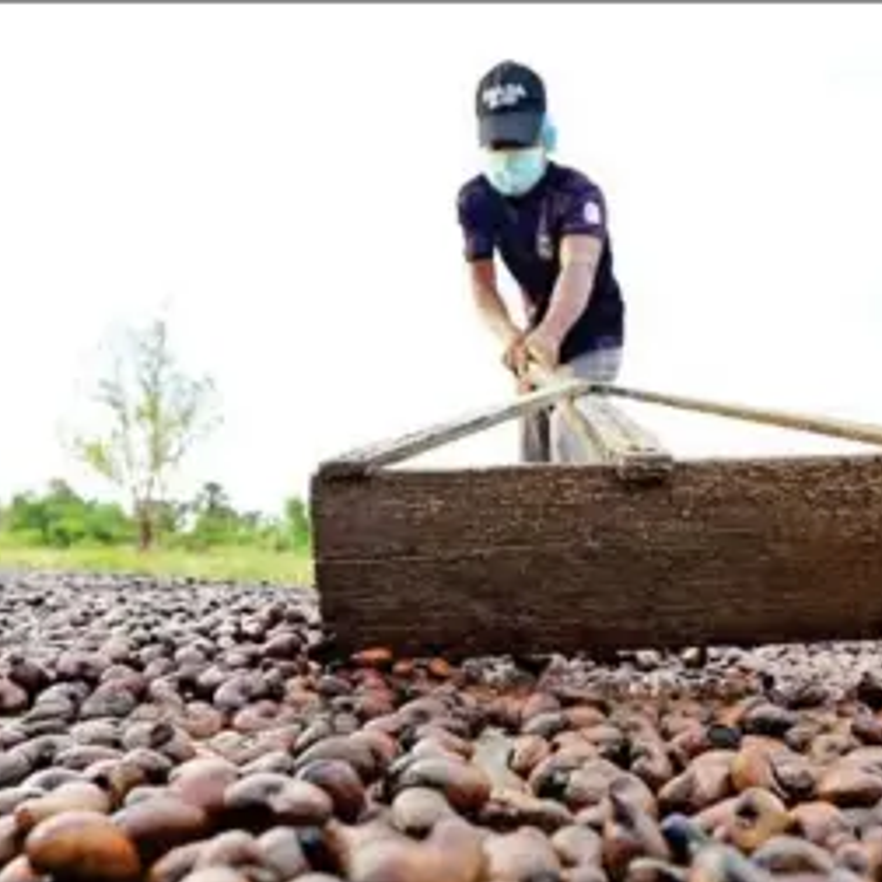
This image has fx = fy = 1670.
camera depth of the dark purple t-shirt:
4.08m
